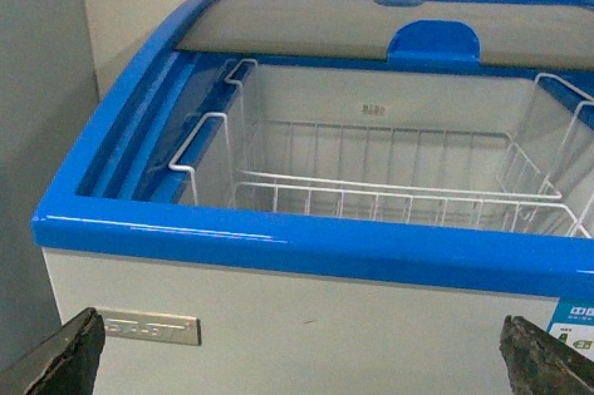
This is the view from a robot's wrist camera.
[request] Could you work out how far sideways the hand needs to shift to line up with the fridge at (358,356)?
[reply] 5.5 cm to the right
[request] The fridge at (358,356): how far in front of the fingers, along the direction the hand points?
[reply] around 15.1 cm
